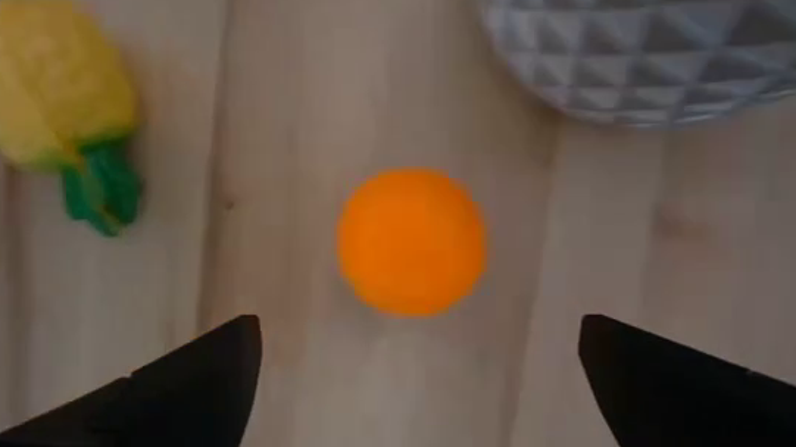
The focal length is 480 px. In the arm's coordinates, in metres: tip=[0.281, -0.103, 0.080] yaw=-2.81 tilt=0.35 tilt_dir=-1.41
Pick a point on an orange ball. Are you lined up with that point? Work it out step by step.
Orange ball: pixel (411, 240)
Where the gripper would land: (403, 315)
Gap right in the picture ≈ 0.002 m
Gap up in the picture ≈ 0.025 m
Picture right, in the arm's axes = (cos(yaw), sin(yaw)) = (cos(-2.81), sin(-2.81)) = (-0.946, -0.326)
Picture up, in the arm's axes = (-sin(yaw), cos(yaw)) = (0.326, -0.946)
Move = gap right × picture right + gap up × picture up = 0.002 × (-0.946, -0.326) + 0.025 × (0.326, -0.946) = (0.006, -0.024) m
Goal = tip + move = (0.281, -0.103) + (0.006, -0.024) = (0.287, -0.127) m
Length of the move = √(0.006² + (-0.024)²) = 0.025 m
Lined up (within 0.02 m)? 0.025 ≥ 0.02, so no
